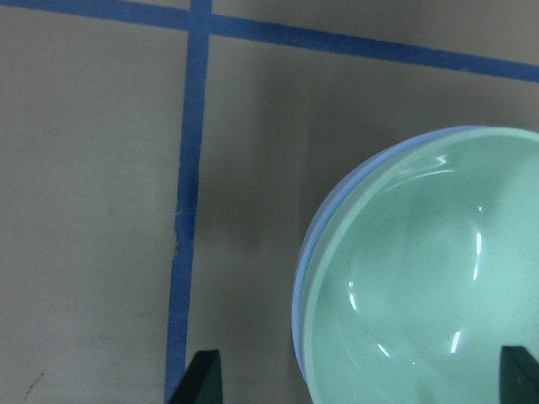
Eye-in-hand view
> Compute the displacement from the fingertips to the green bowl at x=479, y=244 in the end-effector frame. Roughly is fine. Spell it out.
right: eight centimetres, then up: two centimetres, then forward: ten centimetres
